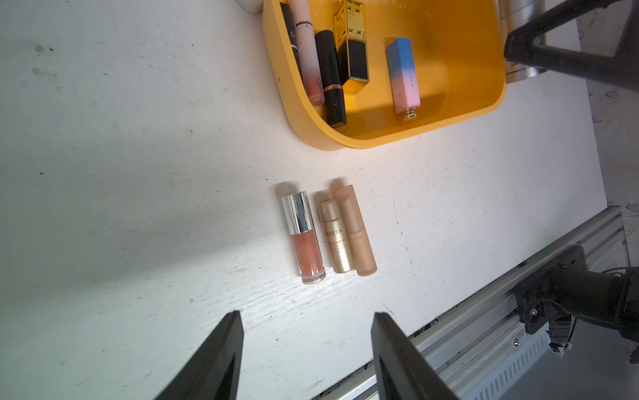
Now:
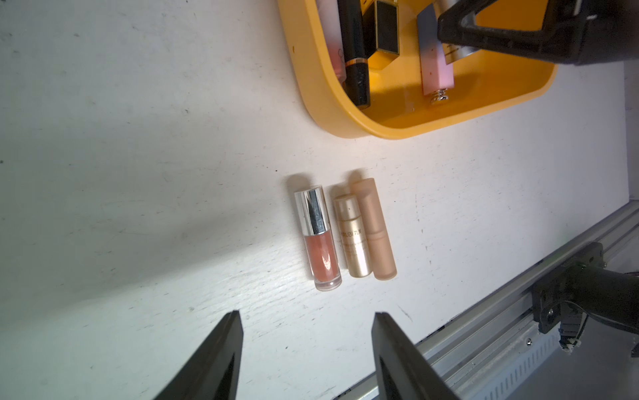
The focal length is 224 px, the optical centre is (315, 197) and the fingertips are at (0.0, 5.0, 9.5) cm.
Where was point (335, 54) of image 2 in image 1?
[313, 82]
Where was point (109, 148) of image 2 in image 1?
[126, 161]
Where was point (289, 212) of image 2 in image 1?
[278, 215]
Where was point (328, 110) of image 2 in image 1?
[308, 128]
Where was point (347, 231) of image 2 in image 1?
[329, 231]
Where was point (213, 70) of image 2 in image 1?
[213, 97]
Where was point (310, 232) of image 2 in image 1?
[296, 231]
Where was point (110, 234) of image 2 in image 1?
[124, 233]
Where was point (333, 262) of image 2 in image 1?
[317, 259]
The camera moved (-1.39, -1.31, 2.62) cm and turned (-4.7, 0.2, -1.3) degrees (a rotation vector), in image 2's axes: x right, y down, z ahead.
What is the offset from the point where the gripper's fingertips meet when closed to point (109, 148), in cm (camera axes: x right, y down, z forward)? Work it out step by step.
Same point in image 1: (126, 161)
Lens distortion: small, but non-square pixels can throw off triangulation
Depth ≈ 13.3 cm
Right of the camera ≈ -12.3 cm
Down from the camera ≈ -2.7 cm
Offset = (right, down, depth) − fingertips = (-12.3, -2.7, 13.3) − (0.0, 5.0, 9.5) = (-12.3, -7.7, 3.8) cm
Would the fingertips close on that exact spot? no
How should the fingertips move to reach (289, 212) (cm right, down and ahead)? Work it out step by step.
Same point in image 1: (278, 215)
Lens distortion: small
Without the rotation = (278, 215) rotated by (4.7, -0.2, 1.3) degrees = (277, 196)
Shift in y = 196 − 212 = -16 px
Pixels from centre = 196 − 197 = -1 px
Depth = (focal length × move down − pixels from centre × move ahead) / shift = (224 × (-1.31) − (-1) × 2.62) / (-16) = (-293.44 − (-2.62)) / (-16) = -290.82 / (-16) = 18.2 cm
Right of the camera = (x − centre x) × depth / focal length = (289 − 315) × 18.2 / 224 = -2.1 cm
Down from the camera = (y − centre y) × depth / focal length = (212 − 197) × 18.2 / 224 = 1.2 cm
Offset = (right, down, depth) − fingertips = (-2.1, 1.2, 18.2) − (0.0, 5.0, 9.5) = (-2.1, -3.8, 8.7) cm
Would the fingertips close on that exact spot? no
